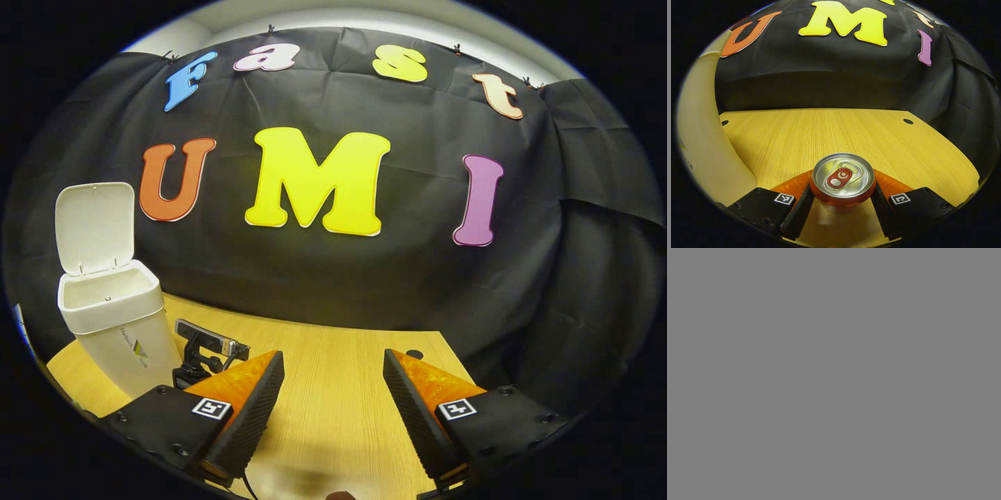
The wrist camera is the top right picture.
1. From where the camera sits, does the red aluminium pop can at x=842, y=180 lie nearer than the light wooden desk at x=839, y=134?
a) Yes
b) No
a)
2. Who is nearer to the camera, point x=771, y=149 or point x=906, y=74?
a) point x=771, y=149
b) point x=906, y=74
a)
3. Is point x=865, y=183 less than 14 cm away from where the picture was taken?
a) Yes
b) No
a)
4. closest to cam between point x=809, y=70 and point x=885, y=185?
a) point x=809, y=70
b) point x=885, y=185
b)
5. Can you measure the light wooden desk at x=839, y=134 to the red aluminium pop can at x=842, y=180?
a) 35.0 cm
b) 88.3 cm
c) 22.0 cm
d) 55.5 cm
c)
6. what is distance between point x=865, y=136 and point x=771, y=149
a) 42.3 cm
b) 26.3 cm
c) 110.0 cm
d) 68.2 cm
b)
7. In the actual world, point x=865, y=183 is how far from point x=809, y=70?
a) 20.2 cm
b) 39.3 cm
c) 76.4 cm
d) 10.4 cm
b)
